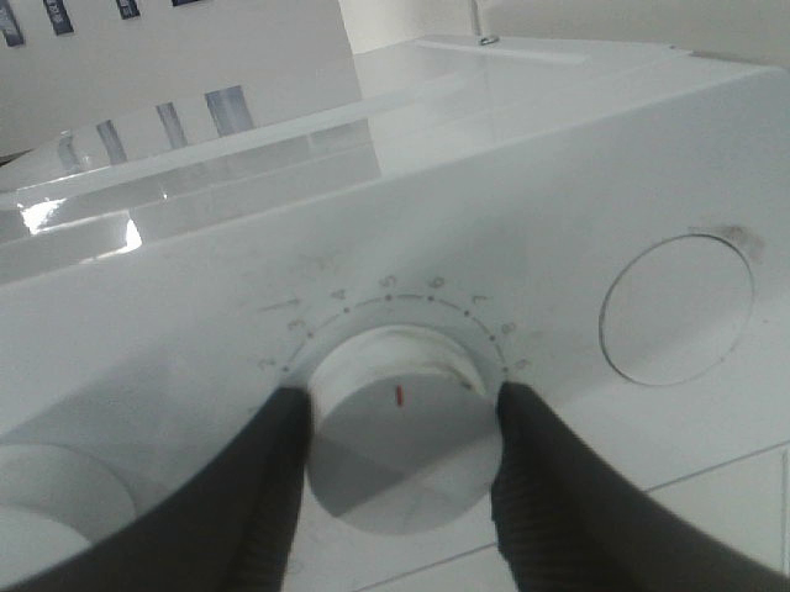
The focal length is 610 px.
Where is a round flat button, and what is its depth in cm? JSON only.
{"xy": [678, 310], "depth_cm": 13.2}
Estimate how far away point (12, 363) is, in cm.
10.9
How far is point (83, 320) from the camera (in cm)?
10.9
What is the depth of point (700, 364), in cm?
13.8
